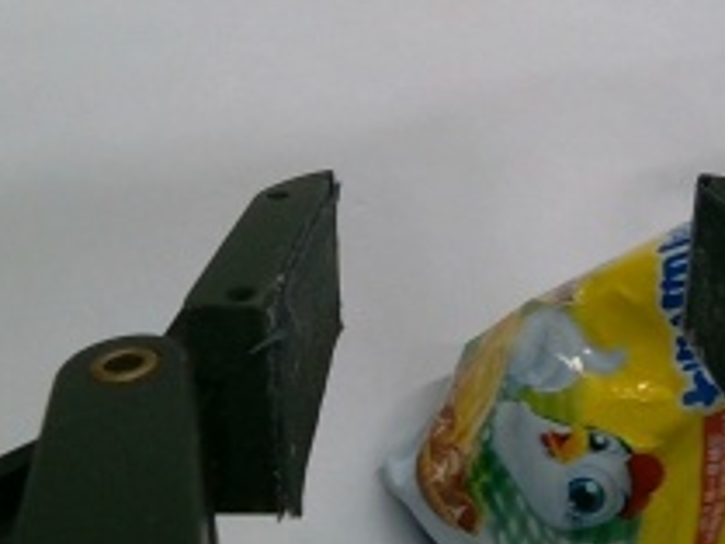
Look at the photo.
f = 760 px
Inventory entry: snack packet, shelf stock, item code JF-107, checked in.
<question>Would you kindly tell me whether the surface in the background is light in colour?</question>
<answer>Yes, it is.</answer>
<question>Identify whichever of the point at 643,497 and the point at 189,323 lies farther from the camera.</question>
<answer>point at 643,497</answer>
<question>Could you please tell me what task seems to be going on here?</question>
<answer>The gripper seems to be positioned to pick up a yellow packet.</answer>
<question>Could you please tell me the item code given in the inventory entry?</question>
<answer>JF-107</answer>
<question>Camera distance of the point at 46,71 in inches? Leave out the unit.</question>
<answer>11.3</answer>
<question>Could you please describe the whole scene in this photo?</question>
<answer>A shiny, mostly yellow packet with a cartoon bird printed on it lies on a plain whitish surface at the lower right. Dark gripper fingers are visible at the left and at the right edge, with the right one overlapping part of the packet.</answer>
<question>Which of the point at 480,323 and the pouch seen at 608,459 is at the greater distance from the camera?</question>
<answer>point at 480,323</answer>
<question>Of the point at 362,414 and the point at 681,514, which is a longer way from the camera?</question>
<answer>point at 362,414</answer>
